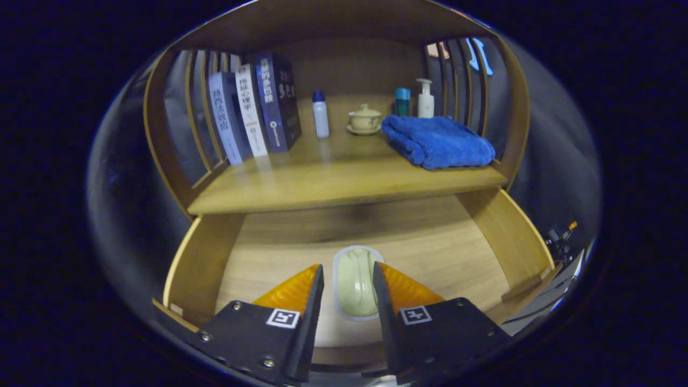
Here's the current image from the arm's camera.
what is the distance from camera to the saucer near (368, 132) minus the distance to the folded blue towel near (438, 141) ~15.8 cm
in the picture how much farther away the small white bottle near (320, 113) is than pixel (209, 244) ~13.5 cm
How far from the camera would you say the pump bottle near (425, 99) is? ~35.0 cm
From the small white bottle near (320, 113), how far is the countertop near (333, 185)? ~24.6 cm
